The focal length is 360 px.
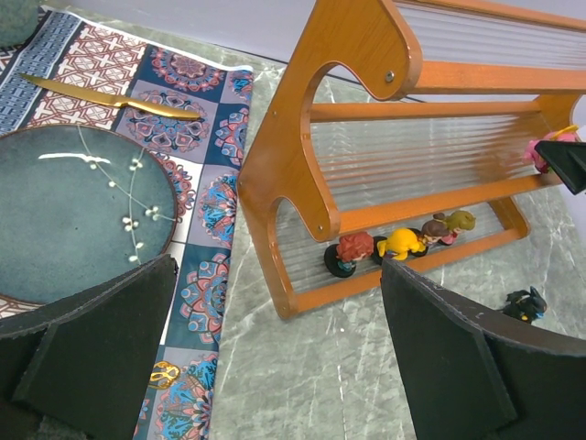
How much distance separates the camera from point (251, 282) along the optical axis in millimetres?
435

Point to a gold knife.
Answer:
(110, 96)

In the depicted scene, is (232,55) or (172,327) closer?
(172,327)

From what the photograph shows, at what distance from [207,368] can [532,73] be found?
1.305 ft

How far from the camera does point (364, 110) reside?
399 mm

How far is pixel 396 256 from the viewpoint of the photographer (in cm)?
48.3

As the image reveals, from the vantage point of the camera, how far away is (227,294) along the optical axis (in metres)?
0.418

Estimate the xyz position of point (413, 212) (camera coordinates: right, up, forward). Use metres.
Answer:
(0.123, 0.010, 0.362)

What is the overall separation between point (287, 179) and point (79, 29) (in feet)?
1.316

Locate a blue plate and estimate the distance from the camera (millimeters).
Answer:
[74, 211], 385 millimeters

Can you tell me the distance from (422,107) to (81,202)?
416 mm

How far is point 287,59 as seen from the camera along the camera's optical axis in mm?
641

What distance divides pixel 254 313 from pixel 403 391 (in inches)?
8.36

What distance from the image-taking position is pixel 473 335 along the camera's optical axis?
0.241ft

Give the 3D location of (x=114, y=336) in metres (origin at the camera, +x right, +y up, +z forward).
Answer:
(-0.049, -0.032, 0.099)

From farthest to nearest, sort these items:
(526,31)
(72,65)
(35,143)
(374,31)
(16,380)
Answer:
(72,65) > (35,143) > (526,31) > (374,31) > (16,380)

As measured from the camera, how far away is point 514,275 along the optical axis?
0.613 m

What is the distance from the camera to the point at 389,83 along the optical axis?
0.219 metres

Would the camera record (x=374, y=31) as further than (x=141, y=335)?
Yes
